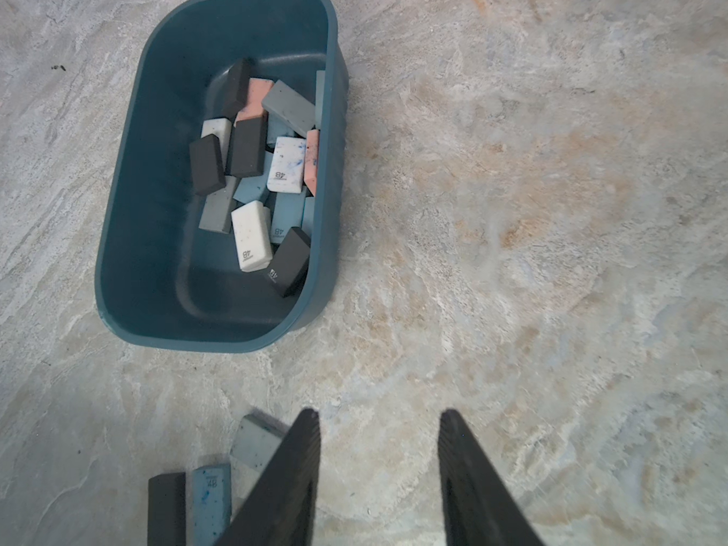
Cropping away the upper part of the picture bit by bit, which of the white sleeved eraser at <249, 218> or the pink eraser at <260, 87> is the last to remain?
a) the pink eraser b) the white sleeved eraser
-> b) the white sleeved eraser
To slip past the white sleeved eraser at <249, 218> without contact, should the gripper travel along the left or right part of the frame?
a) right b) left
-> a) right
